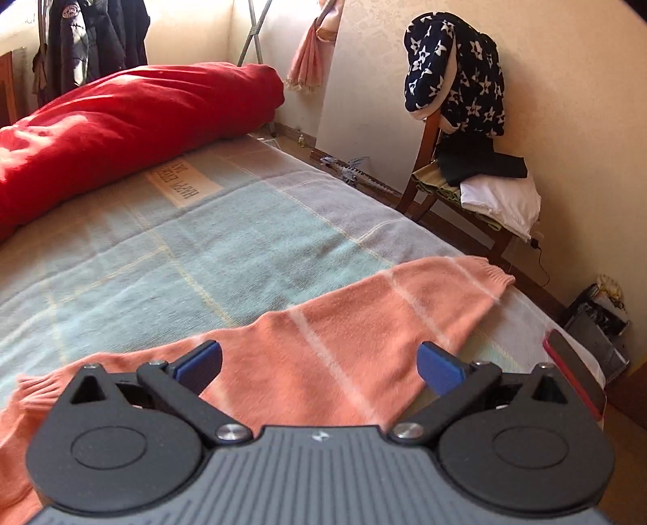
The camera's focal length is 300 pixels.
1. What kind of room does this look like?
It looks like a bedroom.
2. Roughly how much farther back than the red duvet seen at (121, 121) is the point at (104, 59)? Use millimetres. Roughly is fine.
527
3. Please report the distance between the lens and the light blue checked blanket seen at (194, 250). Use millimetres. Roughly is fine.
319
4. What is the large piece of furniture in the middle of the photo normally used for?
Sleeping or resting on
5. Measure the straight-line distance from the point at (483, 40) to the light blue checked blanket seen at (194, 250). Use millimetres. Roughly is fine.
998
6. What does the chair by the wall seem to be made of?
The chair seems to be made of brown wood.
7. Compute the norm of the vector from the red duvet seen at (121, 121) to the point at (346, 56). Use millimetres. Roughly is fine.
1293
